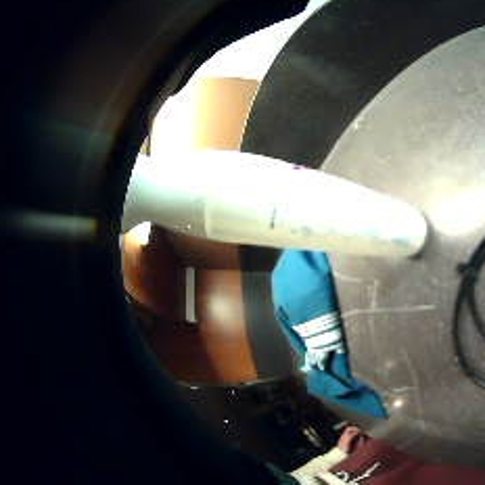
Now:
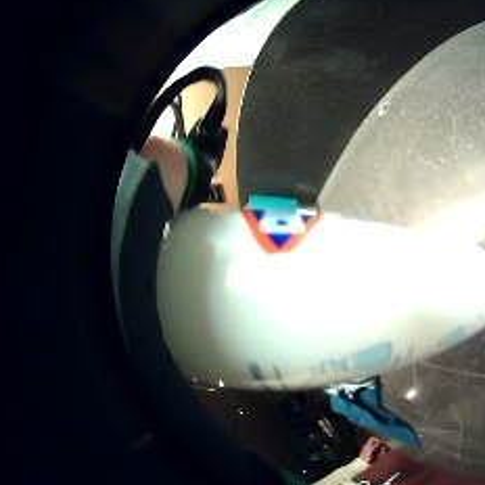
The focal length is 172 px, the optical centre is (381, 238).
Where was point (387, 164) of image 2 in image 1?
[356, 164]
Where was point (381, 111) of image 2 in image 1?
[357, 125]
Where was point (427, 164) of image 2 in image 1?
[379, 160]
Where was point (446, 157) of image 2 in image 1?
[390, 155]
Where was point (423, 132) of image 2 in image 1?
[379, 140]
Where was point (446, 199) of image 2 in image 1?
[388, 181]
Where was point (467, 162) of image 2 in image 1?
[402, 155]
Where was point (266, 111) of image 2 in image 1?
[268, 120]
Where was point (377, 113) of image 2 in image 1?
[354, 127]
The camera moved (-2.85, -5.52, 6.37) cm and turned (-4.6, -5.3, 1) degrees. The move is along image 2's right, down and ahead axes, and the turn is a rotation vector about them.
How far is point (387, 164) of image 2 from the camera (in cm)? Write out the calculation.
In image 1: (356, 164)
Lens distortion: too large to triangulate
Depth by eye ≈ 20.4 cm
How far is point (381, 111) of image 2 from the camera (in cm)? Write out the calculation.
In image 1: (357, 125)
Lens distortion: too large to triangulate
Depth by eye ≈ 21.9 cm
